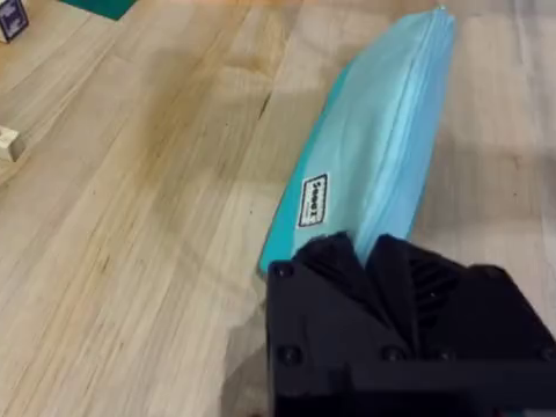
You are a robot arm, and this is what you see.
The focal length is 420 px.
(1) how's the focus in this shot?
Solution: A bit soft and blurry
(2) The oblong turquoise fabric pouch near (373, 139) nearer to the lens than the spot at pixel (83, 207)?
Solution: yep
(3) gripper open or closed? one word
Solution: Closed
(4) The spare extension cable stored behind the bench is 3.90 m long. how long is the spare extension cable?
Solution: The spare extension cable is 3.90 m long.
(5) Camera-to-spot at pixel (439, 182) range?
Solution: 32.9 centimetres
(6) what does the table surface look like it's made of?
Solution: Light-coloured wood
